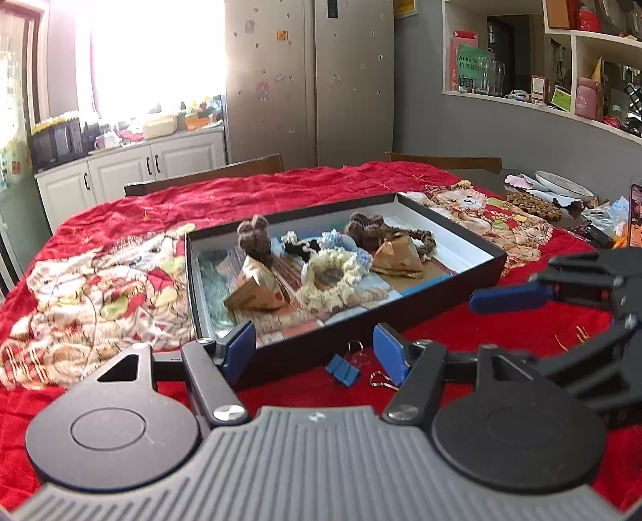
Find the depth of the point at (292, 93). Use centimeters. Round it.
130 cm
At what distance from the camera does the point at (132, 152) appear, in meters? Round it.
1.46 m
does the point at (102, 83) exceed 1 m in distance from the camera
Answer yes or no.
yes
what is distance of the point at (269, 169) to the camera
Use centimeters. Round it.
80 cm
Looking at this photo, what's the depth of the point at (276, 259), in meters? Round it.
0.35 m
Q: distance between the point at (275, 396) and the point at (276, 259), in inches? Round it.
7 in
